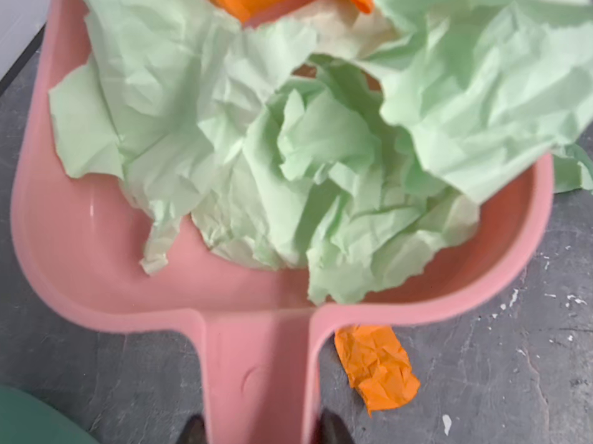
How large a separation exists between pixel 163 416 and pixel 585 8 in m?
0.336

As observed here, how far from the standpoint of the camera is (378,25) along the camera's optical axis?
0.102 metres

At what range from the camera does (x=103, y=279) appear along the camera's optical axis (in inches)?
4.77

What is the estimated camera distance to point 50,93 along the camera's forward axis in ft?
0.374

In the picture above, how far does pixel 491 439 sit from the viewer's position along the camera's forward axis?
30.1cm

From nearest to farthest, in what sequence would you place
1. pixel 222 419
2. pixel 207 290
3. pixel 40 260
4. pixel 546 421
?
pixel 222 419 → pixel 40 260 → pixel 207 290 → pixel 546 421

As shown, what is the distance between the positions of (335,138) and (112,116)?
2.54 inches

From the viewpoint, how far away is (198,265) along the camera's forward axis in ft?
0.419

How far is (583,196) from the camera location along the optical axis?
0.344 meters

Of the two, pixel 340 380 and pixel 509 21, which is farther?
pixel 340 380

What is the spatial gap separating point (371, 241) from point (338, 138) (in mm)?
27

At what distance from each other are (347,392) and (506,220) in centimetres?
24.6

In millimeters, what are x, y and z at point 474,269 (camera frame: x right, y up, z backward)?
(40, -10, -98)

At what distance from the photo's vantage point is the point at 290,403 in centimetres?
8.4

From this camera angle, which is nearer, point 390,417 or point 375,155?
point 375,155

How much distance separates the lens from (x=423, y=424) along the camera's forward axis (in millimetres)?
307

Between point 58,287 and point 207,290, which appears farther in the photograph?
point 207,290

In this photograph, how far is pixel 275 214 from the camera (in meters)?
0.114

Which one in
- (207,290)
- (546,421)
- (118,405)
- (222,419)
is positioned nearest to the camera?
(222,419)

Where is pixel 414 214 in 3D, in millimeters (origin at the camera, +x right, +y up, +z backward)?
(30, 2, -110)

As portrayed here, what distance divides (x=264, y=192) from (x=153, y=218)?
0.034 m

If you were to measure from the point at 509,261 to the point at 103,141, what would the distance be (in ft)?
0.357

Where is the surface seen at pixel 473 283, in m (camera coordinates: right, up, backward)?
(0.036, -0.011, -0.091)
